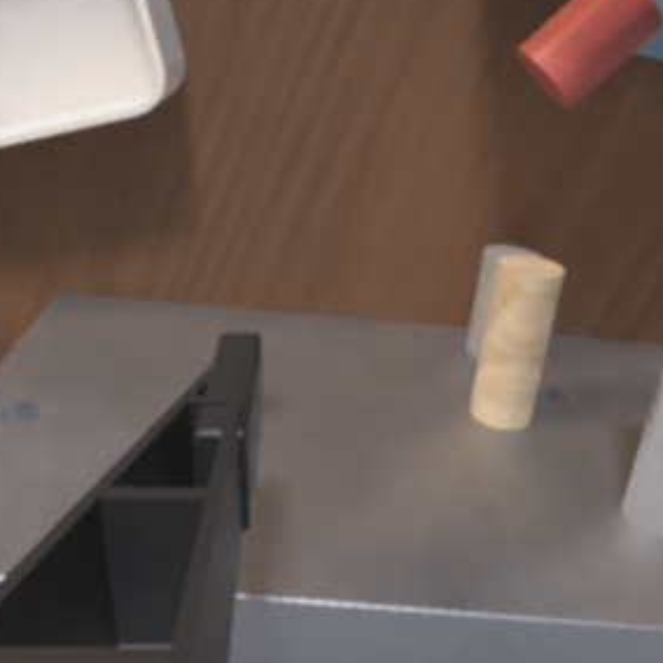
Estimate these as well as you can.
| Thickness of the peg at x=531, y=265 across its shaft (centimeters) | 1.7 |
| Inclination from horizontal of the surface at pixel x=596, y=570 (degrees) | 90 |
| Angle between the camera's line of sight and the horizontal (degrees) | 64 |
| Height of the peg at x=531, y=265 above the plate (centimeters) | 4.5 |
